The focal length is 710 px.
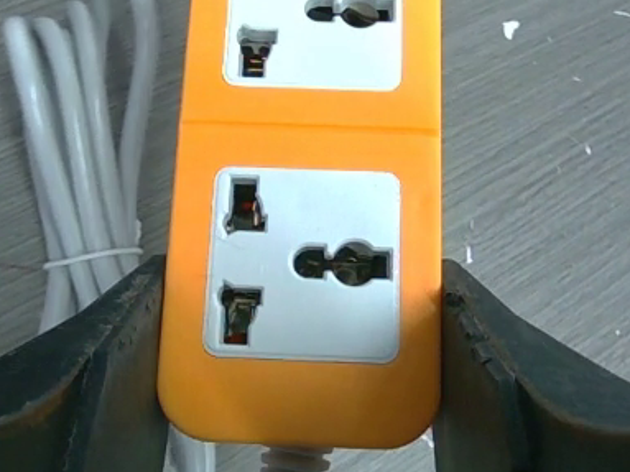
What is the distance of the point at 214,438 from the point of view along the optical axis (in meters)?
0.12

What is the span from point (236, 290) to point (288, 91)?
0.04m

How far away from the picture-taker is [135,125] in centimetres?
25.0

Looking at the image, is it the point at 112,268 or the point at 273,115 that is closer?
the point at 273,115

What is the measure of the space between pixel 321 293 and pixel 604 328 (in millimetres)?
206

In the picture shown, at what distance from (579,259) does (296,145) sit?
0.666 feet

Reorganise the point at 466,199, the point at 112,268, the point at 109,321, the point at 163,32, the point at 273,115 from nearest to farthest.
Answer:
the point at 109,321
the point at 273,115
the point at 112,268
the point at 163,32
the point at 466,199

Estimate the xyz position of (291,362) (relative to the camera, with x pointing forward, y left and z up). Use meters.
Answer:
(0.121, 0.004, -0.021)

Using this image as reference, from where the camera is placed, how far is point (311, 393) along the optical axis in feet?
0.39

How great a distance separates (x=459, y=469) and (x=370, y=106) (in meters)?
0.06

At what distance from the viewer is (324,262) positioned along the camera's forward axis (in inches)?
4.97

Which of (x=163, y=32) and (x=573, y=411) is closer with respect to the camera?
(x=573, y=411)

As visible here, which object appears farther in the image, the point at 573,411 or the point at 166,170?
the point at 166,170

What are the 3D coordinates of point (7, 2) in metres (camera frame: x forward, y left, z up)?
(0.246, 0.110, 0.083)

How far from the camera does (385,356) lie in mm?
121

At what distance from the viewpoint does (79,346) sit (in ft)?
0.32

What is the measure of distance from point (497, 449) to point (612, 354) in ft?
0.73

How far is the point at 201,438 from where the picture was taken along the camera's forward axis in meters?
0.12

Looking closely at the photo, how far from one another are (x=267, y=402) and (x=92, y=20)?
185mm

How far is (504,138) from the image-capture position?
29.5 cm

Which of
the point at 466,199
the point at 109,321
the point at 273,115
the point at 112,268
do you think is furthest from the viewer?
the point at 466,199

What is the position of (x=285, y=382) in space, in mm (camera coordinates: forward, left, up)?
(120, 5, -24)

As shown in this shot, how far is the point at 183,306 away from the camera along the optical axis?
122 millimetres
